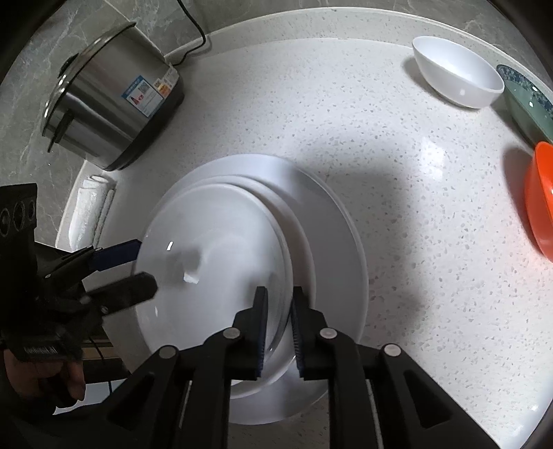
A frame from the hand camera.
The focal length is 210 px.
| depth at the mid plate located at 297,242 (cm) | 14 |
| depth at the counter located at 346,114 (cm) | 17 |
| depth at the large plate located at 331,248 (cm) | 14 |
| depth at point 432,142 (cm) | 13 |
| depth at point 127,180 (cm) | 29 |
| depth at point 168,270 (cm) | 18 |
